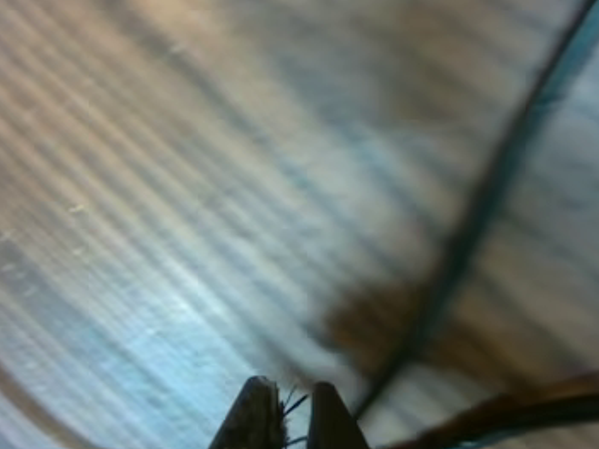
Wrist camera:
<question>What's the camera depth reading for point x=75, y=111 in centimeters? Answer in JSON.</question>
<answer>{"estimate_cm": 11.9}</answer>
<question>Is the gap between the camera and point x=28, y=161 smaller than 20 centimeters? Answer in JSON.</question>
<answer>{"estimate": true}</answer>
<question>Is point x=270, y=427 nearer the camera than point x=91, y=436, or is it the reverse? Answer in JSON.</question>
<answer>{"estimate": "point x=270, y=427"}</answer>
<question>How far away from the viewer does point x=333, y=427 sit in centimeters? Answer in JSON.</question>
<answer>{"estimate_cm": 7.6}</answer>
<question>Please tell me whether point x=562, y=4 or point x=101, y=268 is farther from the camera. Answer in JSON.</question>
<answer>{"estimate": "point x=101, y=268"}</answer>
